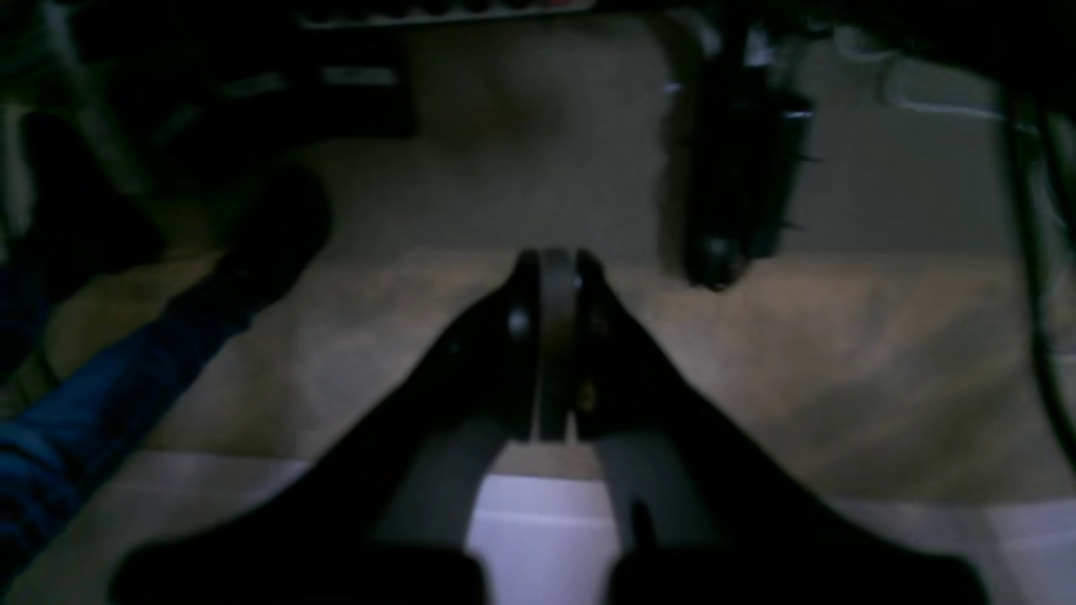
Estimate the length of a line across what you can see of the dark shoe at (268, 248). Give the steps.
Real size ≈ 21.0 cm
Edge pixels: (217, 311), (321, 185)
Apparent size = √((321 − 217)² + (311 − 185)²) = 163 px
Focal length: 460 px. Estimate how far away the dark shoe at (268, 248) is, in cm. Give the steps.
Depth = focal length × real size ÷ apparent size = 460 × 21.0 ÷ 163 = 59.3 cm
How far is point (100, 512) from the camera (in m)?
0.765
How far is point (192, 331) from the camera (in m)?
0.503
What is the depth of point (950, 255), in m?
0.618
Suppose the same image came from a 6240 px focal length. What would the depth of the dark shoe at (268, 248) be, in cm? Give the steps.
Depth = focal length × real size ÷ apparent size = 6240 × 21.0 ÷ 163 = 803.9 cm
